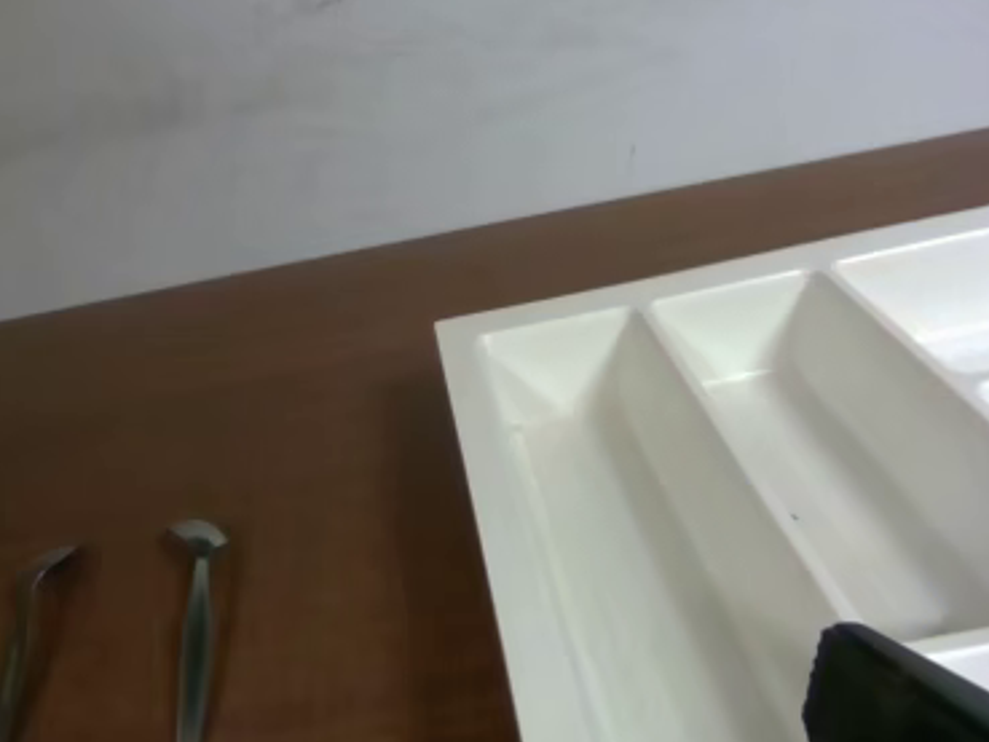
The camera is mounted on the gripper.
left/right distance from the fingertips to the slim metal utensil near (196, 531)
Left: 0.094 metres
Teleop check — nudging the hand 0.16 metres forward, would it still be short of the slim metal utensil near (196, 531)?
Yes
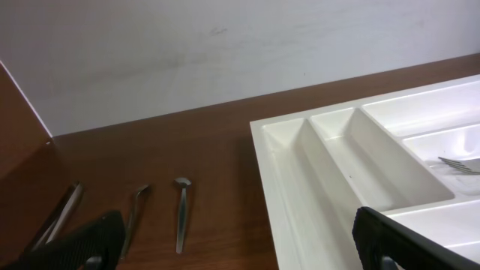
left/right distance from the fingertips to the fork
Right: 0.283 metres
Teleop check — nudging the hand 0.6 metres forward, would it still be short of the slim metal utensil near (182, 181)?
No
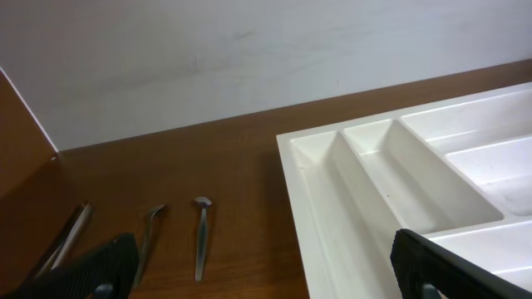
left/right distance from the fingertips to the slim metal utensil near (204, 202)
Left: 0.091 metres
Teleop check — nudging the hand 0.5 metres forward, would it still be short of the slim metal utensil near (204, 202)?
No
